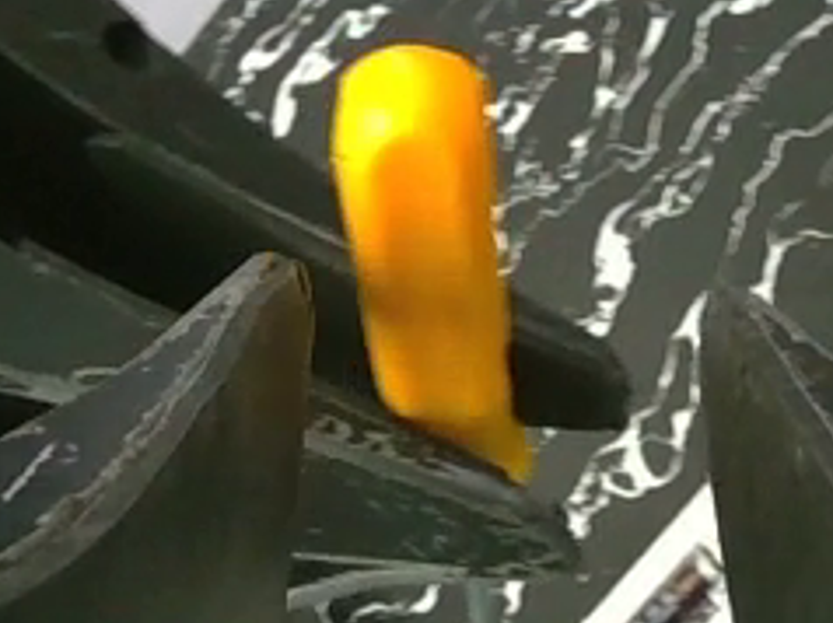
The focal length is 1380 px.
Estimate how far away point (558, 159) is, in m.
0.54
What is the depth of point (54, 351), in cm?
15.5
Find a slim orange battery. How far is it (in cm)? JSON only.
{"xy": [414, 155], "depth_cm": 13.6}
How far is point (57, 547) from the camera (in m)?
0.08
